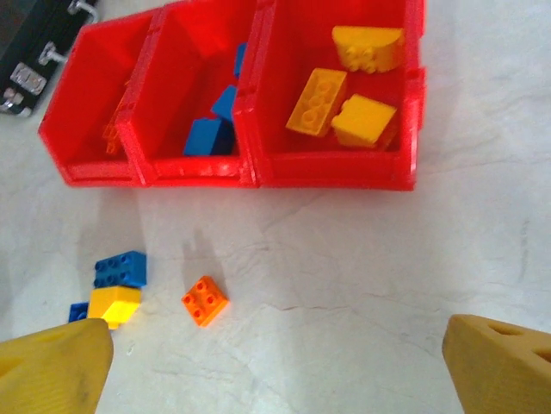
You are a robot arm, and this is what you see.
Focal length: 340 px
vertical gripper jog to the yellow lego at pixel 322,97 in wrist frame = 2.9 centimeters up
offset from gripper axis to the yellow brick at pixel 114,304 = 14.1 centimeters to the left / 13.5 centimeters down
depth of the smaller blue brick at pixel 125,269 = 31.8 centimeters
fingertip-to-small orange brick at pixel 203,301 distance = 20.9 centimeters
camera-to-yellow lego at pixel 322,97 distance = 29.7 centimeters
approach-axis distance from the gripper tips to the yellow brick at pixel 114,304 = 16.1 centimeters
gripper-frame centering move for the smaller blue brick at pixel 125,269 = 14.0 centimeters to the left / 12.0 centimeters down
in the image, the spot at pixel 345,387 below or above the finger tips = below
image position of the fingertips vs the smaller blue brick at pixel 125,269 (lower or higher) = lower
